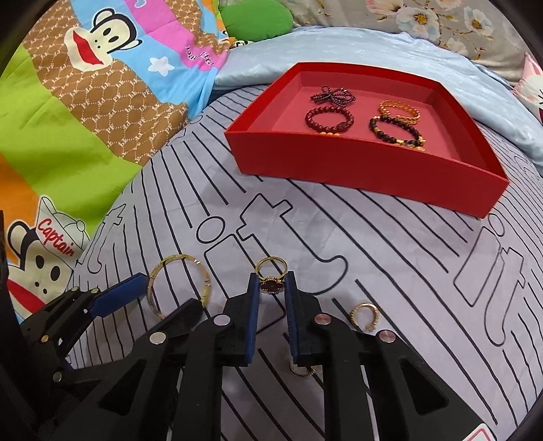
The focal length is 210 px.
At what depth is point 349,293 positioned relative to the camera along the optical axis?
0.119 metres

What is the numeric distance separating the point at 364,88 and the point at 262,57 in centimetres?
24.7

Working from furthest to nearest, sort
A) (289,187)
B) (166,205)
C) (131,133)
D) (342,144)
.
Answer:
1. (131,133)
2. (166,205)
3. (289,187)
4. (342,144)

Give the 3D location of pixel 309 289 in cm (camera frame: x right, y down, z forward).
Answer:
(2.3, 3.8, 12.6)

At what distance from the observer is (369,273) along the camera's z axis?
12.2cm

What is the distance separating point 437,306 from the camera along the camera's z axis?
0.098 meters

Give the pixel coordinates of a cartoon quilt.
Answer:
(84, 118)

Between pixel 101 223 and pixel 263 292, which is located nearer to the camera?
pixel 263 292

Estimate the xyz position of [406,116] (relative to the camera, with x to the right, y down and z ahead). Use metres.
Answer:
(0.178, -0.148, 0.208)

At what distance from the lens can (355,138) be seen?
120mm

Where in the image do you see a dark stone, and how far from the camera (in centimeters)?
(272, 286), 12.9 centimeters

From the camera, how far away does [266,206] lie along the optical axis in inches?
6.59

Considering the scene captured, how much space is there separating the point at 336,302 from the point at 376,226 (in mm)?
62

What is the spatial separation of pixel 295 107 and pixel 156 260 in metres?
0.251

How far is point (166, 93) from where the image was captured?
31.8 cm

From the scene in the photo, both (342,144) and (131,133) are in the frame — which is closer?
(342,144)

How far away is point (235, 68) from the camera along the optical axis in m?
0.334

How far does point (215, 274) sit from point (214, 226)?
0.042m

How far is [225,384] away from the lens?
0.332 feet

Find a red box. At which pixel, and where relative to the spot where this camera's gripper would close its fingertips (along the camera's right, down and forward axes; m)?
(356, 169), offset (0.060, -0.079, 0.012)
